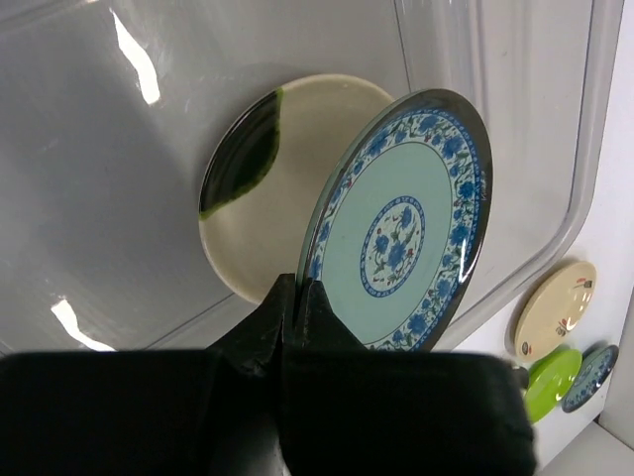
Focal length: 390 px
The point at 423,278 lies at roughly 21.0 cm from the camera.
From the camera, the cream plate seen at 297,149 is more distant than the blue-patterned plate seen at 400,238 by 4.7 cm.
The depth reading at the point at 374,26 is 22.9 cm.
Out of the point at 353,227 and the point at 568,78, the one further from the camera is the point at 568,78.
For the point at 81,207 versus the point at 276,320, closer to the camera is the point at 276,320.
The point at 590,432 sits 92.9 cm from the camera.
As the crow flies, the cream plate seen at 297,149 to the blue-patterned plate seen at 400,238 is 8.9 cm.
